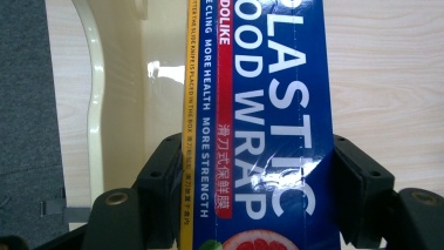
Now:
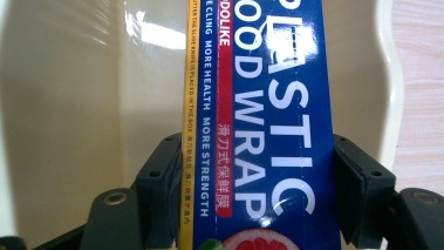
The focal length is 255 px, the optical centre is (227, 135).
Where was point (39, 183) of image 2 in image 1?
[111, 175]
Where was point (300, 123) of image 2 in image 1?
moved
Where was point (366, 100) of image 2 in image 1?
hidden
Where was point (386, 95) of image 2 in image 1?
hidden
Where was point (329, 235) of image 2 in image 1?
on the gripper
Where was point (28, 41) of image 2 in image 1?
[108, 106]
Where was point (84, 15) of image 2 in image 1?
[127, 86]
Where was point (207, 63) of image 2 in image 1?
moved
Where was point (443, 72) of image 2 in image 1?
[381, 100]
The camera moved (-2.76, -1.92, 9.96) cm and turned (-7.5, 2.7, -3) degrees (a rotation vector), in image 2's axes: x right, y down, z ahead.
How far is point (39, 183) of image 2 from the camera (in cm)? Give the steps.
Same point in image 1: (111, 175)
Lens distortion: small
Corrected for the turn = (111, 175) rotated by (7.5, -2.7, 3) degrees = (96, 135)
Shift in x = 96 - 39 = 57 px
Pixels from centre = 96 - 227 = -131 px
Depth = (focal length · move right - pixels from centre · move ahead) / shift = (255 · (-2.76) - (-131) · 9.96) / 57 = (-703.8 - (-1304.76)) / 57 = 600.96 / 57 = 10.5 cm
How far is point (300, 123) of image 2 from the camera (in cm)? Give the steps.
Same point in image 1: it moved, so can't triangulate
Depth ≈ 9.2 cm
